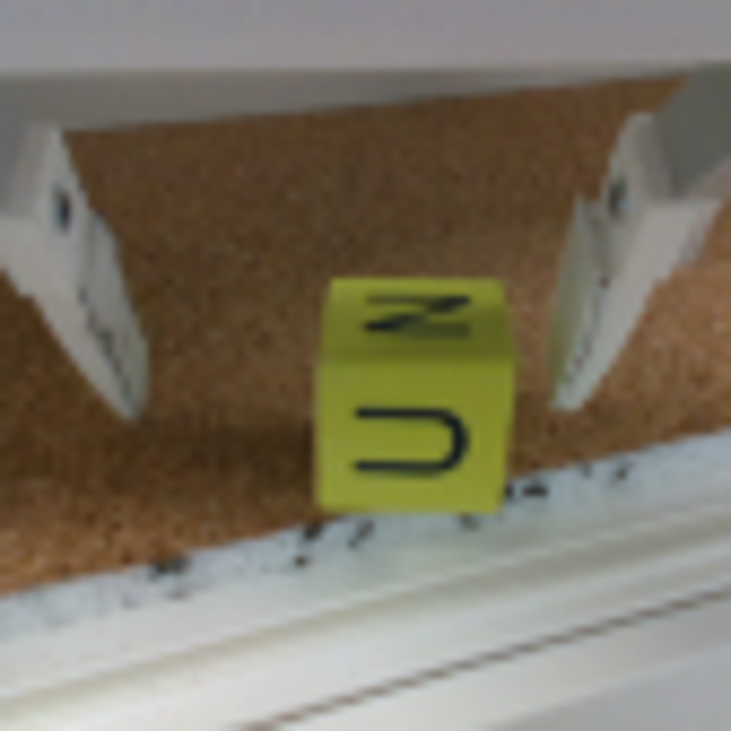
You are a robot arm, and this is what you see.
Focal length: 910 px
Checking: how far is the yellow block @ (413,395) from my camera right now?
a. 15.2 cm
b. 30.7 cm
a
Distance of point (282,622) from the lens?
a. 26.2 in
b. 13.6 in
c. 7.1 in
c
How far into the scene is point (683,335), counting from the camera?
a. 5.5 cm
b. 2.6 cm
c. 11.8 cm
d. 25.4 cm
d
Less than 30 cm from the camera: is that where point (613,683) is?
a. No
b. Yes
b
